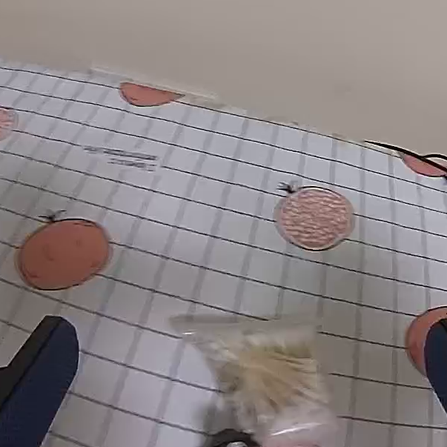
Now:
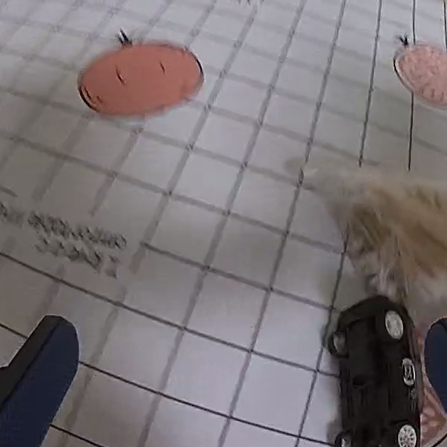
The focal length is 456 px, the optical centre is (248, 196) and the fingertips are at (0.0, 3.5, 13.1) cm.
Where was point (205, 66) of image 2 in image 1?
[113, 239]
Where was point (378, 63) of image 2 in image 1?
[261, 216]
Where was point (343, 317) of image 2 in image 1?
[214, 440]
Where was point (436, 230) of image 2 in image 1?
[284, 376]
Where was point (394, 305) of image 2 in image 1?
[244, 435]
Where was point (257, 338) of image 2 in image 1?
out of view
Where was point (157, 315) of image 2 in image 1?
[79, 441]
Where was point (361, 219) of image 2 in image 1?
[229, 367]
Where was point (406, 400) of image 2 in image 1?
out of view
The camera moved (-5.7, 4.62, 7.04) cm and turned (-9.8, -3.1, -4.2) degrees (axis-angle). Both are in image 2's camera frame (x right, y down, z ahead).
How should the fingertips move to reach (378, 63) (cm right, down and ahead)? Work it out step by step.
Match in image 1: (261, 216)
Lens distortion: too large to triangulate
Depth by eye ≈ 29.1 cm
Right of the camera ≈ 8.8 cm
Down from the camera ≈ -9.0 cm
From the fingertips = (right, down, depth) - fingertips = (8.8, -9.0, 29.1) - (0.0, 3.5, 13.1) = (8.8, -12.5, 16.0) cm
Between the fingers? no
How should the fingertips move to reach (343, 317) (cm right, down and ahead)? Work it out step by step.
Match in image 1: (214, 440)
Lens distortion: too large to triangulate
Depth by eye ≈ 18.3 cm
Right of the camera ≈ 3.9 cm
Down from the camera ≈ 5.1 cm
From the fingertips = (right, down, depth) - fingertips = (3.9, 5.1, 18.3) - (0.0, 3.5, 13.1) = (3.9, 1.6, 5.2) cm
Between the fingers? no
